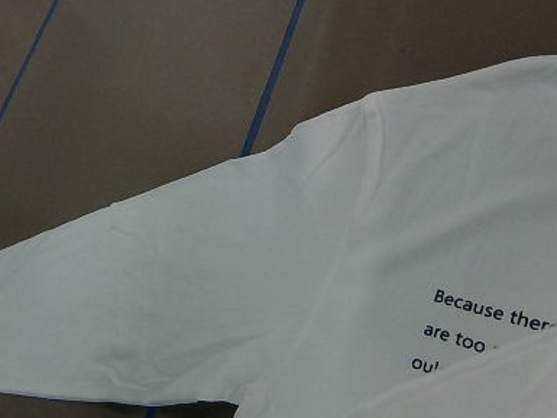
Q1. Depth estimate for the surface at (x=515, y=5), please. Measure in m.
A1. 0.502 metres.

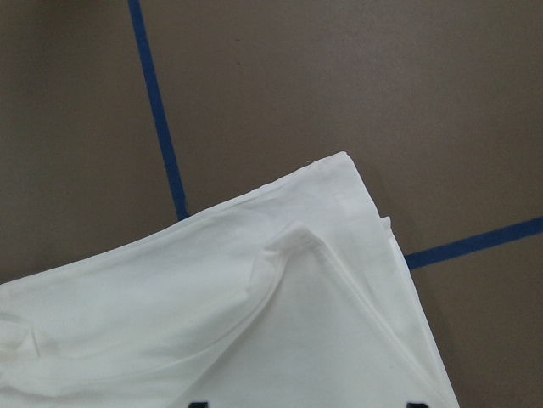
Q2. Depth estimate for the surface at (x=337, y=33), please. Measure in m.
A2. 0.304 metres.

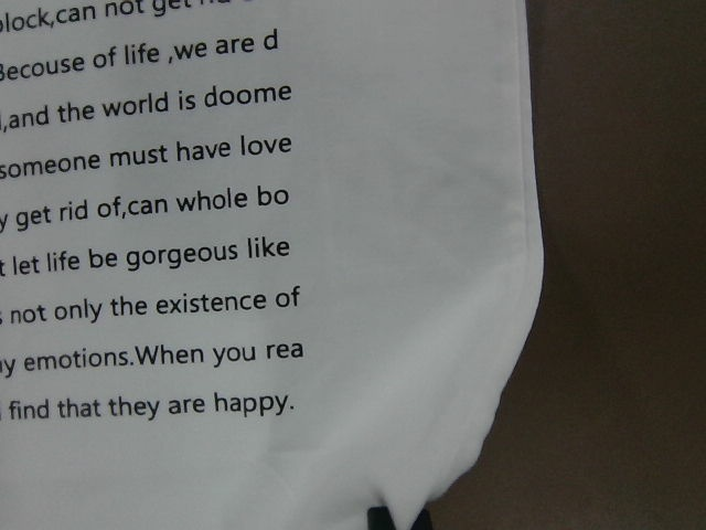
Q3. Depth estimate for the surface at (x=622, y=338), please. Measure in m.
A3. 0.209 metres.

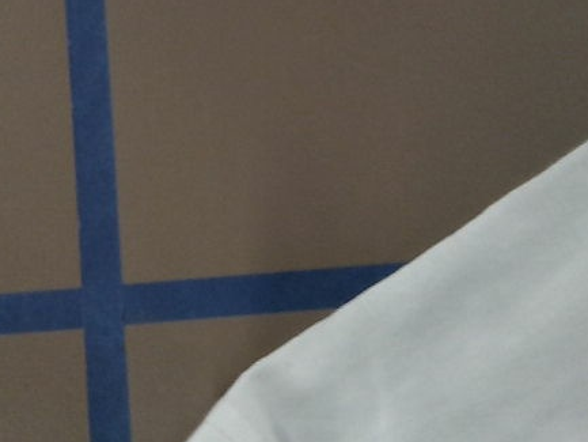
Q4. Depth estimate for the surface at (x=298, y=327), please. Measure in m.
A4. 0.158 metres.

